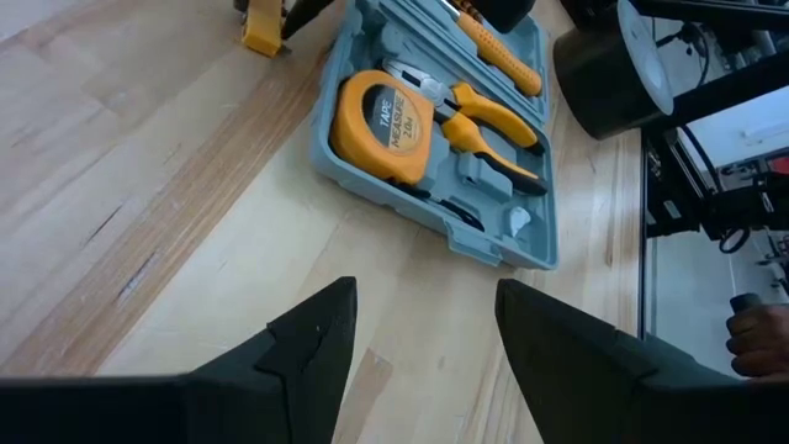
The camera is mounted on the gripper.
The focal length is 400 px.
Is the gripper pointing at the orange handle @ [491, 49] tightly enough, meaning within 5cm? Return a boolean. false
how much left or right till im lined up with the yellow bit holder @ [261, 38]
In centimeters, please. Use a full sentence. The off-center distance of the yellow bit holder from the gripper centerline is 7.8cm to the left.
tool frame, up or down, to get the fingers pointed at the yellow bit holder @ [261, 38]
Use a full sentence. To aim directly at the yellow bit holder @ [261, 38], the end effector must shift, in its own frame, up.
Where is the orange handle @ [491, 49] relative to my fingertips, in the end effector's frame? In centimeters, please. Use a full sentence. The hand-frame displacement from the fingertips to the orange handle @ [491, 49] is 6.3cm to the right, 7.9cm up and 24.8cm forward.
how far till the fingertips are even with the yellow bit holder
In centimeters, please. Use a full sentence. The remaining forward travel before the fingers are even with the yellow bit holder is 12.0cm.
